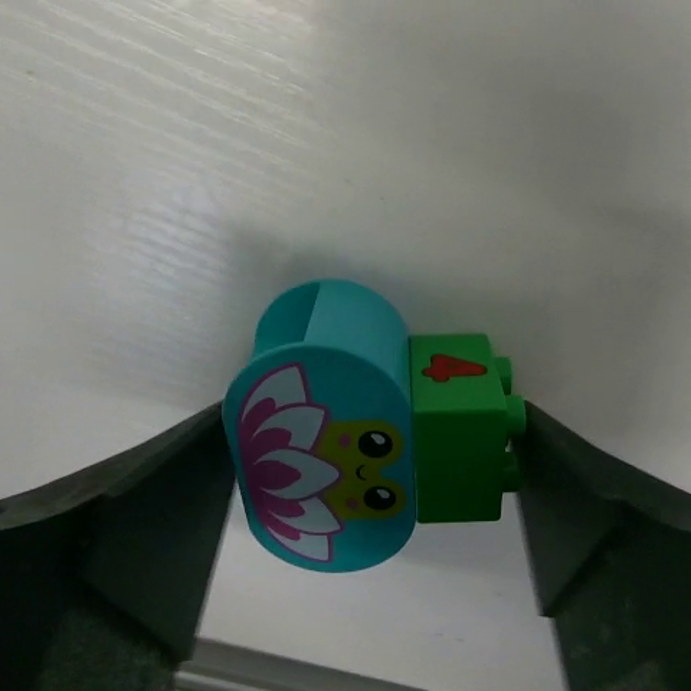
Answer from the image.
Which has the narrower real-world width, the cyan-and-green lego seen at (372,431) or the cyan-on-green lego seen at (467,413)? The cyan-on-green lego.
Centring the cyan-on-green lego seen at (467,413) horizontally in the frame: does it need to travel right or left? Left.
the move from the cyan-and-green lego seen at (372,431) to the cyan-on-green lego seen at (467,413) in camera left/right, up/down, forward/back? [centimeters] Right 1.8 centimeters, up 0.3 centimeters and back 0.0 centimeters.
